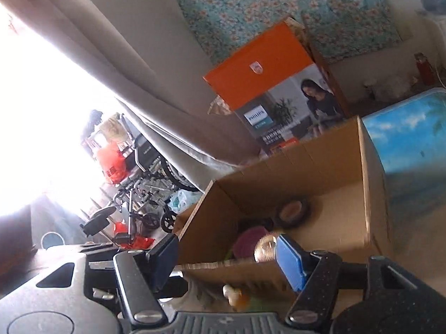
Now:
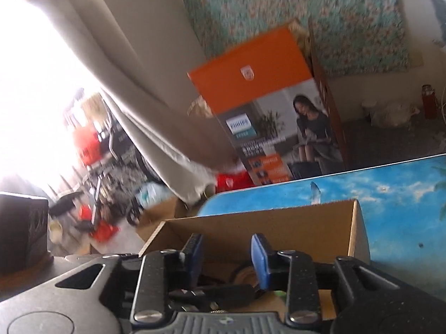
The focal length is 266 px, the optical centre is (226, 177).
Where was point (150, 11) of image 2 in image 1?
[155, 29]
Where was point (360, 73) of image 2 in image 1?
[357, 55]
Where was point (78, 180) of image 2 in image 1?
[108, 200]
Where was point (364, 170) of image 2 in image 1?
[368, 117]
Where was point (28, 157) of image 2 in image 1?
[56, 184]
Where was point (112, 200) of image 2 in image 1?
[143, 213]
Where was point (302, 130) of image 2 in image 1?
[313, 111]
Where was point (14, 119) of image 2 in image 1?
[37, 149]
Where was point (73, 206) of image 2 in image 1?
[107, 224]
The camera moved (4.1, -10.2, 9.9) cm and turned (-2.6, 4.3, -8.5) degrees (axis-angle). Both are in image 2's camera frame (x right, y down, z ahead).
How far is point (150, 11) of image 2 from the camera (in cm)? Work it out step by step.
Same point in image 1: (155, 29)
Lens distortion: too large to triangulate
Depth: about 132.0 cm
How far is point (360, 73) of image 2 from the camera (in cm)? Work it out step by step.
Same point in image 1: (357, 55)
Lens distortion: too large to triangulate
Depth: about 134.7 cm
